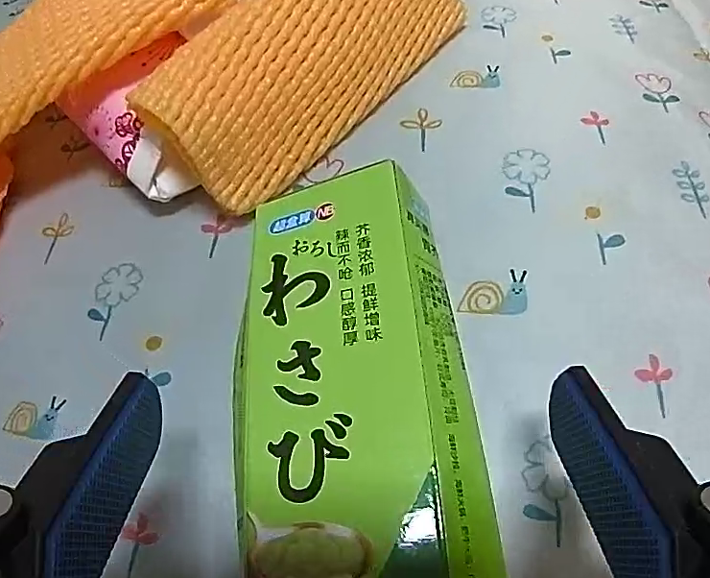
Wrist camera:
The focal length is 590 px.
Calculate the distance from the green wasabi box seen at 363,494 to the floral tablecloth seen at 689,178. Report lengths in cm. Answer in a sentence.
The 3D distance between the green wasabi box seen at 363,494 and the floral tablecloth seen at 689,178 comes to 14.9 centimeters.
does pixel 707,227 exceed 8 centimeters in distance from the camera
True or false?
True.
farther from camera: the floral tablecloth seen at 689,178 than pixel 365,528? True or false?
True.
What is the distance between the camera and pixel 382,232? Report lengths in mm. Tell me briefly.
The camera sees pixel 382,232 at a depth of 140 millimeters.
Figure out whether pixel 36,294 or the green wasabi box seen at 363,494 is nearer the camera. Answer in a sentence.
For the green wasabi box seen at 363,494 versus pixel 36,294, closer to the camera is the green wasabi box seen at 363,494.
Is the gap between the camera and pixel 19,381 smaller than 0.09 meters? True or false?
False.
